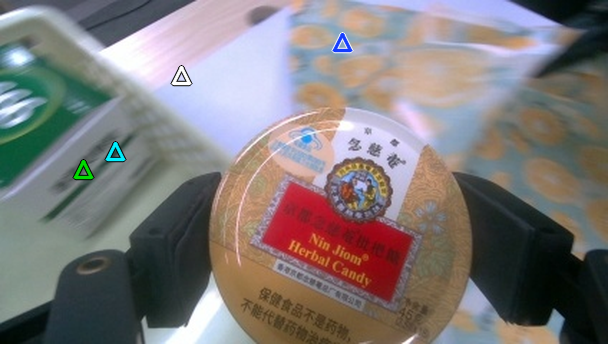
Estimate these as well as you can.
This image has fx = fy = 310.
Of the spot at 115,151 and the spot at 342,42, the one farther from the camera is the spot at 342,42.
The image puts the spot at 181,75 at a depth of 0.301 m.
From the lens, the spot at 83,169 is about 0.183 m away.
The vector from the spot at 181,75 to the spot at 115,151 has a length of 0.130 m.
